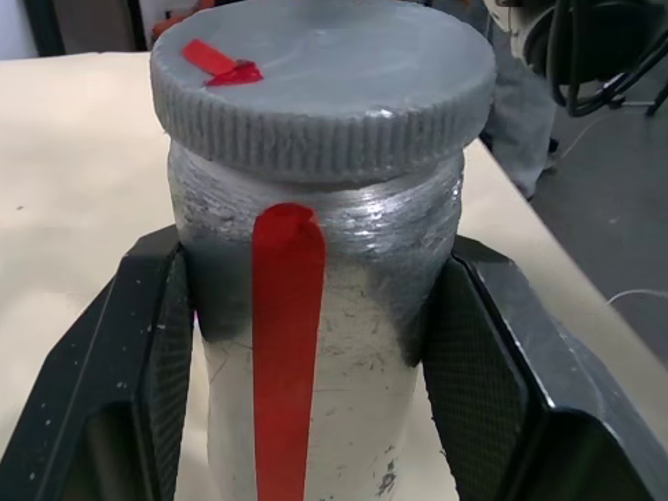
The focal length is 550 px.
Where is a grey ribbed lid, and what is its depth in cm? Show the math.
Position in the image: (376, 87)
Endpoints: (153, 88), (492, 88)
Size in the image = 492 - 153 = 339 px
Physical size ≈ 4.3 cm
Depth = focal length * physical size / size in the image = 550 * 4.3 / 339 = 7.0 cm
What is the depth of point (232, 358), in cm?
8.4
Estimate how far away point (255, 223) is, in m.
0.069
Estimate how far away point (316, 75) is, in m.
0.068
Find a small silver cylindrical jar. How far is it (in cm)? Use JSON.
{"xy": [364, 112], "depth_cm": 6.0}
